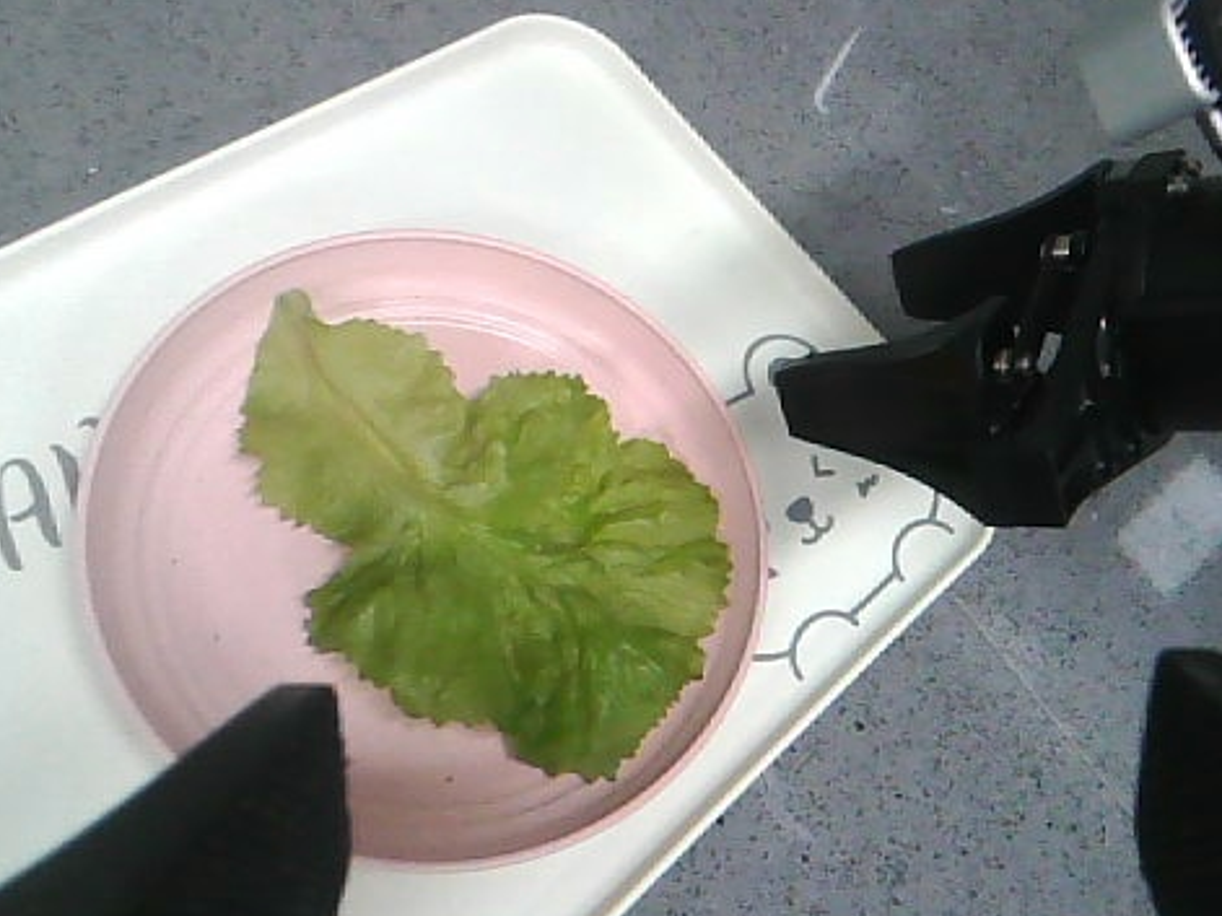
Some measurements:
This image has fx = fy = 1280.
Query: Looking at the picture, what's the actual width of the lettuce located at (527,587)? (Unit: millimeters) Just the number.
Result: 139
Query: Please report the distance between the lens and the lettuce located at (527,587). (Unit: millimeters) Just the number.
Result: 378
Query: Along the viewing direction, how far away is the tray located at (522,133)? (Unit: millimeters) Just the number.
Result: 463
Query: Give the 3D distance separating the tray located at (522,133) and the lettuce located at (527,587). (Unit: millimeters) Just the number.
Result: 177
